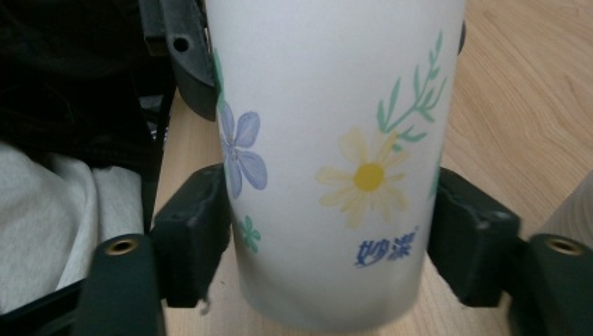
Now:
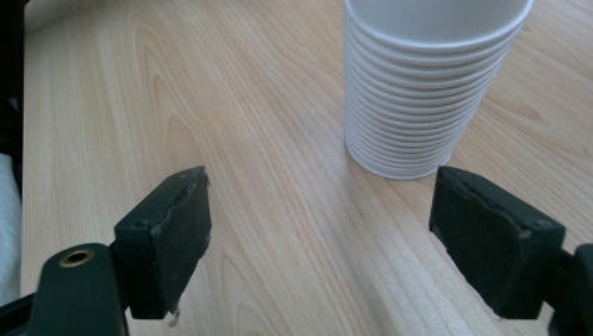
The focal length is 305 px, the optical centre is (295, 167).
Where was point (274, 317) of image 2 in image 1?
out of view
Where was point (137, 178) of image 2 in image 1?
hidden
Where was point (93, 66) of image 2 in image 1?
hidden
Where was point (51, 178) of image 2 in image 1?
hidden
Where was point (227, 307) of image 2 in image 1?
out of view
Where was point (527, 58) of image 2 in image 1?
out of view
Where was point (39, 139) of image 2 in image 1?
[172, 177]
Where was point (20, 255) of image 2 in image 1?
hidden
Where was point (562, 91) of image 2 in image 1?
out of view
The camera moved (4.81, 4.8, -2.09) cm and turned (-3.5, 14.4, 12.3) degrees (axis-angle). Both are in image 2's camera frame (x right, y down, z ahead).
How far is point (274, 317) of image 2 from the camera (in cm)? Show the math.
Same point in image 1: out of view, so can't triangulate
Estimated depth ≈ 16.3 cm
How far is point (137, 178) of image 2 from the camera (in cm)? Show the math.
Same point in image 1: hidden, so can't triangulate
Estimated depth ≈ 22.3 cm
